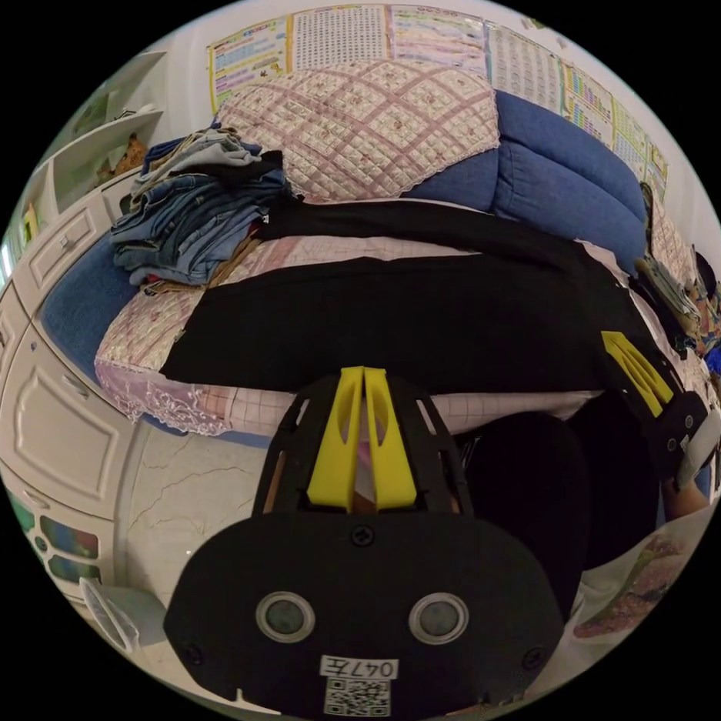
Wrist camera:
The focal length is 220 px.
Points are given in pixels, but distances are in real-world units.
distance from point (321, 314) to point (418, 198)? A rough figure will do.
Approximately 31 inches.
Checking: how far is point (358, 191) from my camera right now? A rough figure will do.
Approximately 30 inches.
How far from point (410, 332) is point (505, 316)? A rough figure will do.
Approximately 8 inches.
